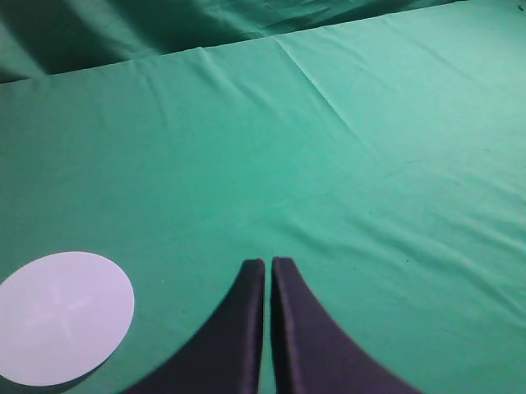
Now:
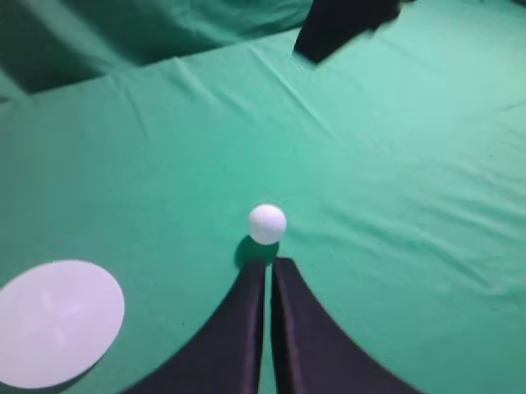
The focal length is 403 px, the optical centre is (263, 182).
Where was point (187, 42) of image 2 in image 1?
[214, 31]
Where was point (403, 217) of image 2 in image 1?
[432, 234]
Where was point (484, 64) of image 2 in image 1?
[523, 76]
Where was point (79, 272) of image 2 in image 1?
[88, 266]
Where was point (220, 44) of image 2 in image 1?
[247, 36]
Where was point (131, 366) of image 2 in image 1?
[136, 371]
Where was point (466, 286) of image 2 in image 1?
[497, 315]
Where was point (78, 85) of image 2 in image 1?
[99, 68]
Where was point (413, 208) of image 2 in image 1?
[444, 225]
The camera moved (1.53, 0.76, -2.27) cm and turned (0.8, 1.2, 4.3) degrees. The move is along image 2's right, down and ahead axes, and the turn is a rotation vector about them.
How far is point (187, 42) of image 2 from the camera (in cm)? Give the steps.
Same point in image 1: (214, 31)
Lens distortion: small
Without the rotation = (214, 31) rotated by (-0.8, -1.2, -4.3) degrees = (195, 41)
Shift in x = 195 - 187 = 8 px, too small to triangulate
Estimated depth ≈ 72.5 cm
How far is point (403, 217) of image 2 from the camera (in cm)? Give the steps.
Same point in image 1: (432, 234)
Lens distortion: small
Without the rotation = (432, 234) rotated by (-0.8, -1.2, -4.3) degrees = (426, 227)
Shift in x = 426 - 403 = 23 px
Pixels from centre = 426 - 263 = 163 px
Depth = (focal length * move right - pixels from centre * move ahead) / shift = (403 * 1.53 - 163 * (-2.27)) / 23 = (616.59 - (-370.01)) / 23 = 986.6 / 23 = 42.9 cm
